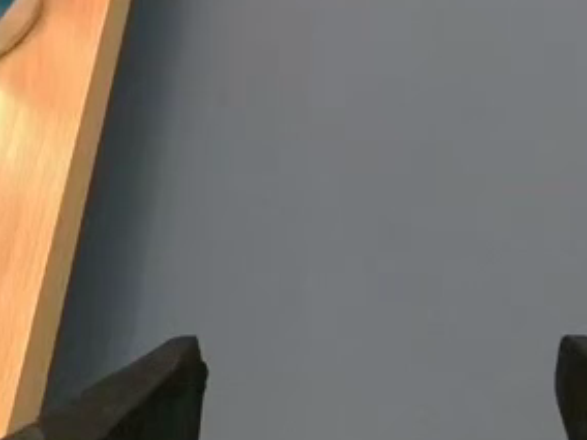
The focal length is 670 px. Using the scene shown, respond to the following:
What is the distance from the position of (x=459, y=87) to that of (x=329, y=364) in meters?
0.118

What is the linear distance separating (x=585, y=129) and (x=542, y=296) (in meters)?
0.064

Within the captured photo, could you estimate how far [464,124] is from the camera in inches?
9.84

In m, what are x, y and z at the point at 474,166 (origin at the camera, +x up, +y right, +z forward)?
(0.019, 0.065, 0.239)

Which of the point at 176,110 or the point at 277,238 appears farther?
the point at 176,110

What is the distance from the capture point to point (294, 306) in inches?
9.42

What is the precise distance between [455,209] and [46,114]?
168 millimetres

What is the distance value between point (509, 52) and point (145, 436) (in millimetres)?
224

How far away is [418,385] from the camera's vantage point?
8.12 inches

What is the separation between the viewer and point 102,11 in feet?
0.981

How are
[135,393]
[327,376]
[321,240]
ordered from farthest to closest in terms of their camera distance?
[321,240] → [327,376] → [135,393]

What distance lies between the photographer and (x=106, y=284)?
28.1 cm

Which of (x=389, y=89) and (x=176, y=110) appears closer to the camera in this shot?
(x=389, y=89)

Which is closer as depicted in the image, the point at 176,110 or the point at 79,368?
the point at 79,368

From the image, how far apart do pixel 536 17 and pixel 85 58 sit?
0.603ft

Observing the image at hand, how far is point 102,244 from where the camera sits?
294 millimetres

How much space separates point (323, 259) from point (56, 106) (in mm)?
128

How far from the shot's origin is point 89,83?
0.279 meters

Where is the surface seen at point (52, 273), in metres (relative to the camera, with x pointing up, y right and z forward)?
(-0.019, -0.086, 0.240)

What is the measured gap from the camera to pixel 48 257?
0.238 metres

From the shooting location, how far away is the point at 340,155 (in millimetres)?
266

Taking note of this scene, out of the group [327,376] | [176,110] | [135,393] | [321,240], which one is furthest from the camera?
[176,110]

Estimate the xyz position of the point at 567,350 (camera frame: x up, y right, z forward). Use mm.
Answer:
(-20, 42, 101)
